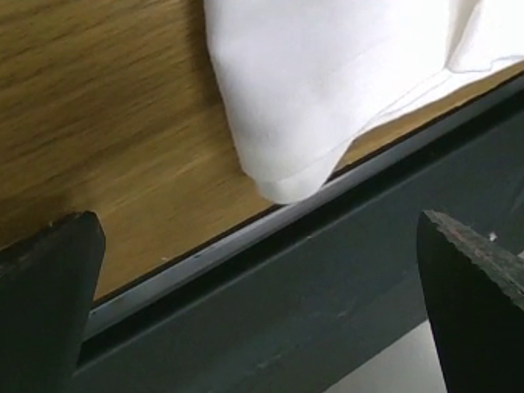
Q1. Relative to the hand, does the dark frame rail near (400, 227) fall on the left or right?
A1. right

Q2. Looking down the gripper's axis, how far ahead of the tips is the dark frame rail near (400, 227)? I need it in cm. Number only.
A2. 5.7

